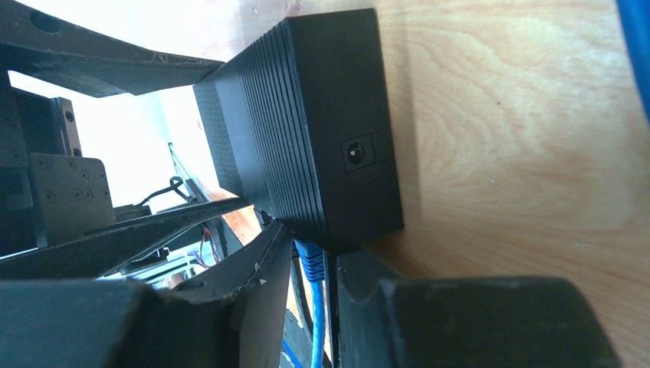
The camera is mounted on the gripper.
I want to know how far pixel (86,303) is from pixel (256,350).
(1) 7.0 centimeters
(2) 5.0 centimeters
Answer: (2) 5.0 centimeters
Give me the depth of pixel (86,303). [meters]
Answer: 0.032 meters
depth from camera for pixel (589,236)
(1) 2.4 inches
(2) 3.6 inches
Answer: (1) 2.4 inches
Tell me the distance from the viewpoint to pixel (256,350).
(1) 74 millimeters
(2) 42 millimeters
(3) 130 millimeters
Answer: (1) 74 millimeters
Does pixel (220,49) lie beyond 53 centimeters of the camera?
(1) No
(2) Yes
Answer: (1) No
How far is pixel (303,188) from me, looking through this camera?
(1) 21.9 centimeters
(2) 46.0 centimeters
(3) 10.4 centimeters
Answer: (3) 10.4 centimeters
